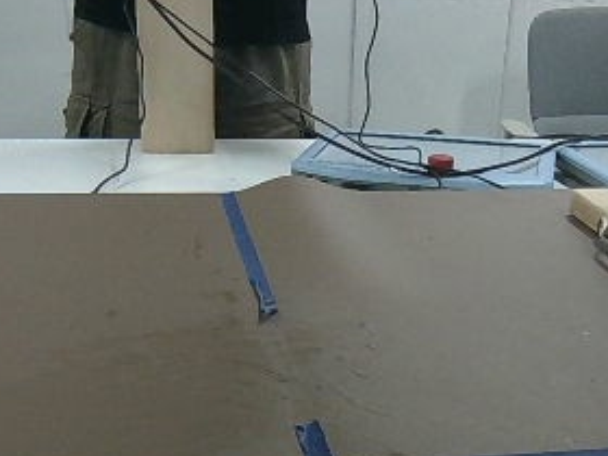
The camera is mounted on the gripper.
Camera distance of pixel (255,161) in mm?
1288 millimeters
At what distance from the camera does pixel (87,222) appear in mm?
655 millimeters
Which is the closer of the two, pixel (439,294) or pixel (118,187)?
pixel (439,294)
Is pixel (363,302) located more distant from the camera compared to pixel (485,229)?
no
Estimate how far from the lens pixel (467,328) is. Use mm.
495 millimeters
